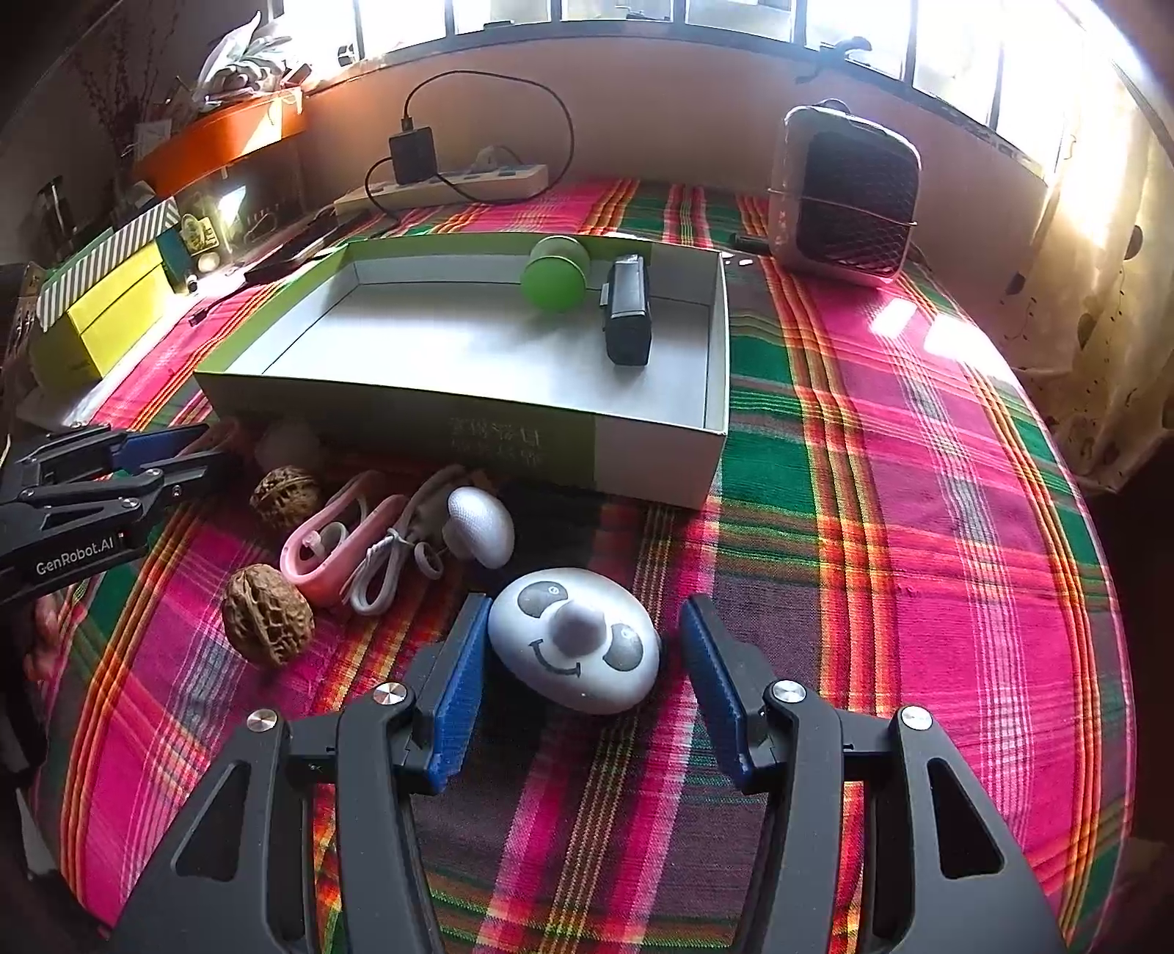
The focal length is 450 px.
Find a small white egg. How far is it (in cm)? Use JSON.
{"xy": [481, 525], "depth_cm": 12.1}
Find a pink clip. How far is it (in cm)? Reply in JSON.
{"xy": [331, 551], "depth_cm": 12.9}
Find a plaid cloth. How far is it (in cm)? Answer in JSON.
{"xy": [881, 514], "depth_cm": 14.7}
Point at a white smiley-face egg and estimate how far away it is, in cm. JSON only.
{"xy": [577, 650], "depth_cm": 9.9}
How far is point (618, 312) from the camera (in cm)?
17.9
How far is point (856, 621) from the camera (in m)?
0.12
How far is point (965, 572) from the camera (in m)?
0.13
